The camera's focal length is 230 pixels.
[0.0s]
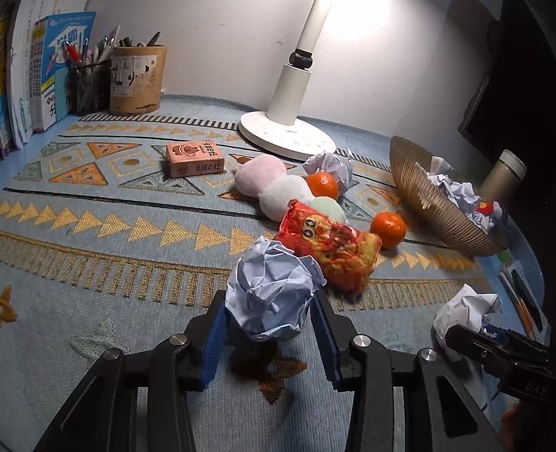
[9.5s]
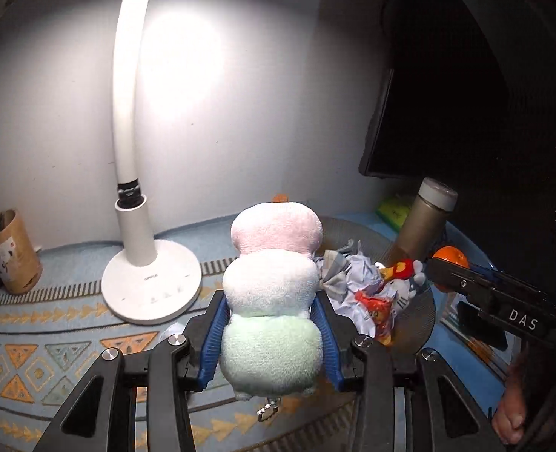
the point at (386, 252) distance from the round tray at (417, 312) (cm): 12.5
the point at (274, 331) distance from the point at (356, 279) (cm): 21.6
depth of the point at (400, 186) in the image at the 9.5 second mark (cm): 62.0
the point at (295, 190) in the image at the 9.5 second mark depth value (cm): 46.2
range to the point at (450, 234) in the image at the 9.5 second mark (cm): 48.0
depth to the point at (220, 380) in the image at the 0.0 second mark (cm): 10.2
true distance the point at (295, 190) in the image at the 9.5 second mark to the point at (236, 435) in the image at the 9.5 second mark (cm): 42.0
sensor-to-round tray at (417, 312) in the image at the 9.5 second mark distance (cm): 27.6
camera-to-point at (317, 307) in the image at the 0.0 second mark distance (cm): 9.7
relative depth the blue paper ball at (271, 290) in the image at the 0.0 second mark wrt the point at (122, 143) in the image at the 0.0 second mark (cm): -13.1
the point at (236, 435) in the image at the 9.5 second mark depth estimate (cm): 15.9
